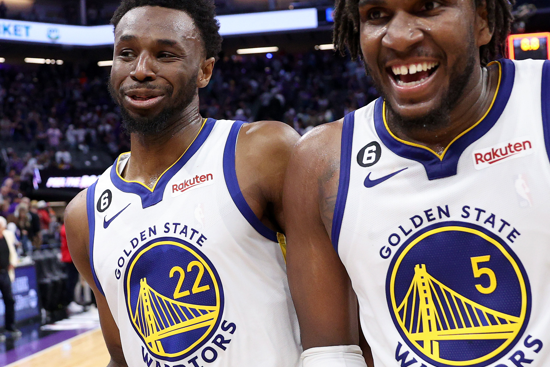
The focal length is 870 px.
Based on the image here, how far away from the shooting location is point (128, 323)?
207 cm

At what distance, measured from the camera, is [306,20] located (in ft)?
89.8

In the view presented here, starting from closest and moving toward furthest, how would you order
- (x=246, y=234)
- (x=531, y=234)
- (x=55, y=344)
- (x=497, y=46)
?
(x=531, y=234) → (x=497, y=46) → (x=246, y=234) → (x=55, y=344)

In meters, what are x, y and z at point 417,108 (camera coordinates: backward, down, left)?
(-1.45, -0.12, -0.24)

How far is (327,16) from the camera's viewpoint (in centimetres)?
1586

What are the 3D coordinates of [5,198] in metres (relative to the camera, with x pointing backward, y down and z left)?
(-16.23, 0.30, 4.92)

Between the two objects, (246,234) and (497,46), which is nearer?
(497,46)

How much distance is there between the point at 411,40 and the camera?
142 cm

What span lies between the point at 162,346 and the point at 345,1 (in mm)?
874

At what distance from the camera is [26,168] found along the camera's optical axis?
2296 cm

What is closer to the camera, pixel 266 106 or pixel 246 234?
pixel 246 234

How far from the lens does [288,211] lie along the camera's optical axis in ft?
5.46

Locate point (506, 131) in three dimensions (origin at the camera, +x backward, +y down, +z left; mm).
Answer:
(-1449, -87, -388)

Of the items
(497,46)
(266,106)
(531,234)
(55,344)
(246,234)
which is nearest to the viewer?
(531,234)

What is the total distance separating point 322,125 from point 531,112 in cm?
37

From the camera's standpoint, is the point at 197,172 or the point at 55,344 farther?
the point at 55,344

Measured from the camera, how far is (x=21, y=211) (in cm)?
1299

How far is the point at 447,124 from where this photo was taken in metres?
1.47

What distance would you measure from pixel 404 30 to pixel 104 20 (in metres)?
29.6

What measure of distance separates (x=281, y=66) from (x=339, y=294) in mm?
27874

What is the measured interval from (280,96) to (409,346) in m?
24.4

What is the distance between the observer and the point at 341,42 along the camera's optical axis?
5.80ft

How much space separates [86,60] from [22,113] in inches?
179
